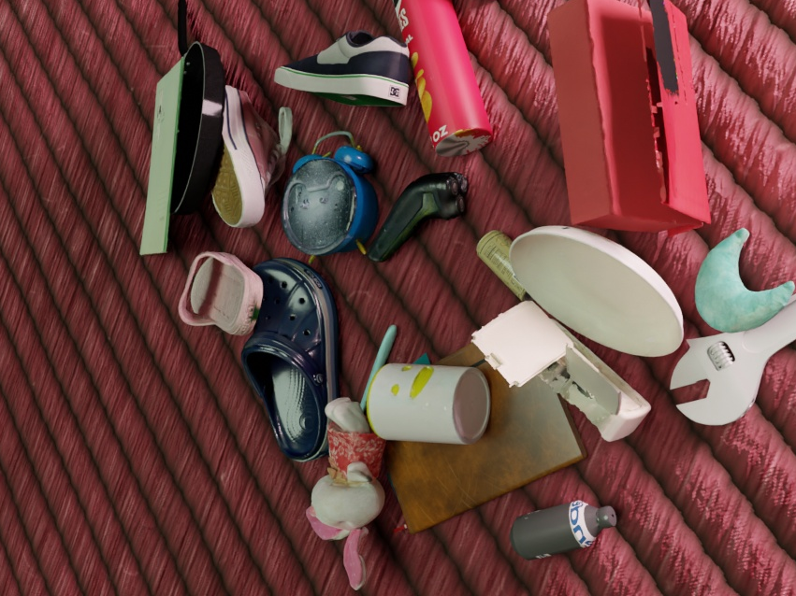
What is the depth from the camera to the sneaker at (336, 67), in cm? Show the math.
Edges: (275, 70), (408, 92)
Actual size parallel to the image plane ≈ 15.9 cm
Apparent size = √((408 - 275)² + (92 - 70)²) = 135 px
Focal length ≈ 860 px
Distance from the camera = focal length · actual size / apparent size = 860 · 15.9 / 135 = 101.3 cm
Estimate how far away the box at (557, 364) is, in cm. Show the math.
Edges: (493, 318), (627, 436)
Actual size parallel to the image plane ≈ 16.3 cm
Apparent size = √((627 - 493)² + (436 - 318)²) = 179 px
Distance from the camera = focal length · actual size / apparent size = 860 · 16.3 / 179 = 78.3 cm
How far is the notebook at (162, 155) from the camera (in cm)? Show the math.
Edges: (172, 68), (153, 254)
Actual size parallel to the image plane ≈ 25.4 cm
Apparent size = √((172 - 153)² + (254 - 68)²) = 187 px
Distance from the camera = focal length · actual size / apparent size = 860 · 25.4 / 187 = 116.8 cm
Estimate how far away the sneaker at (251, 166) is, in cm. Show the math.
Edges: (246, 92), (228, 225)
Actual size parallel to the image plane ≈ 17.1 cm
Apparent size = √((246 - 228)² + (225 - 92)²) = 134 px
Distance from the camera = focal length · actual size / apparent size = 860 · 17.1 / 134 = 109.7 cm
